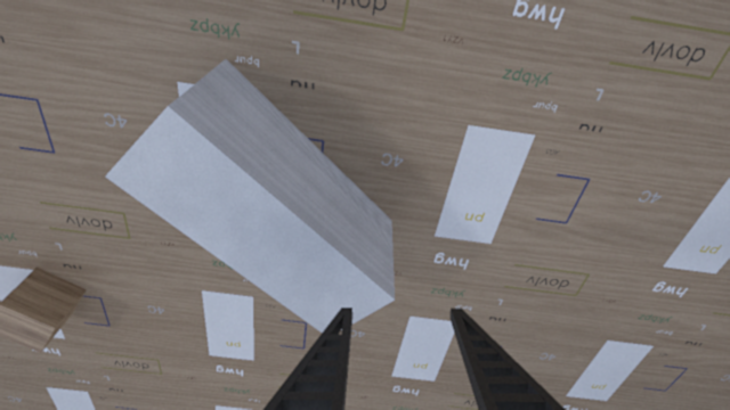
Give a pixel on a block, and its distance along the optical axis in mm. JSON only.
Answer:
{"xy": [262, 199], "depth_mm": 170}

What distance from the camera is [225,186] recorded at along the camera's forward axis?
0.166 meters

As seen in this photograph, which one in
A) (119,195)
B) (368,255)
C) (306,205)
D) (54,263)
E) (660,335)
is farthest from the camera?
(660,335)

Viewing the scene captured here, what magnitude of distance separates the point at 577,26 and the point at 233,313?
286 millimetres

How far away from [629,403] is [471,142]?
0.305 meters

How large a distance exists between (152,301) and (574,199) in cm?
30.1

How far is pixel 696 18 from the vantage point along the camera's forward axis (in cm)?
18.6

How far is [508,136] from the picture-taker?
0.221m

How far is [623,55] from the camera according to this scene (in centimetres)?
19.6

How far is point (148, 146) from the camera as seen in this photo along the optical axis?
0.157 metres

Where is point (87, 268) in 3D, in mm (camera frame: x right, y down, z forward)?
(-197, 45, 288)

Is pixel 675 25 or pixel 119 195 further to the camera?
pixel 119 195

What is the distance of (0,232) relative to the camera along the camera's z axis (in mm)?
272

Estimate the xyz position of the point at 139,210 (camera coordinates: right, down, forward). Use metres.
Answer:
(-0.143, 0.003, 0.258)

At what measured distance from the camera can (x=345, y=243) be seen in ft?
0.634

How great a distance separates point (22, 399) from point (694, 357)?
23.39 inches

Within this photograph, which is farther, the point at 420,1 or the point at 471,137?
the point at 471,137

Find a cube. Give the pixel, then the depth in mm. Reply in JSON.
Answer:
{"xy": [38, 309], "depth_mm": 272}

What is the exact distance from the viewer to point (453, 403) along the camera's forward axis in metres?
0.368
